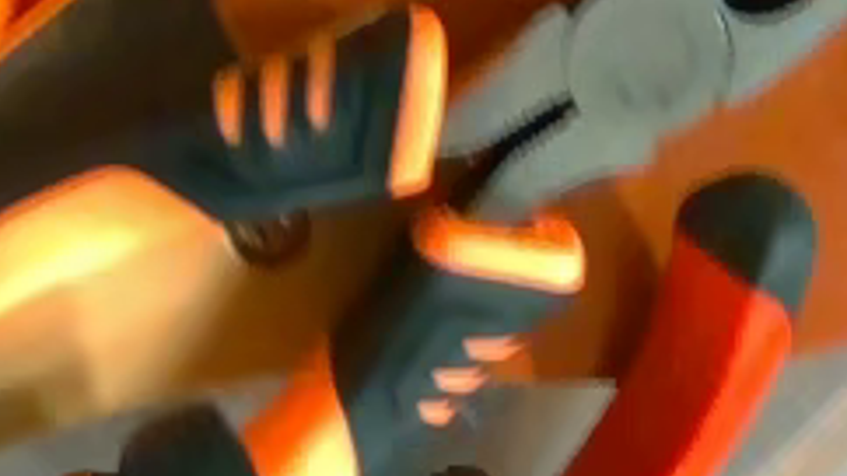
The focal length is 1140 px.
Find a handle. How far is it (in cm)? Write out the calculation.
Pixel: (694, 379)
Edges: (632, 360), (752, 417)
Apparent span = √((752 - 632)² + (417 - 360)²) = 133 px
Real span ≈ 1.4 cm
Distance from the camera = focal length · real span / apparent span = 1140 · 1.4 / 133 = 12.0 cm
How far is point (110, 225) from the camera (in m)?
0.123
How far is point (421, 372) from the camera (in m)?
0.120
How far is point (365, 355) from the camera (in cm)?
12.2
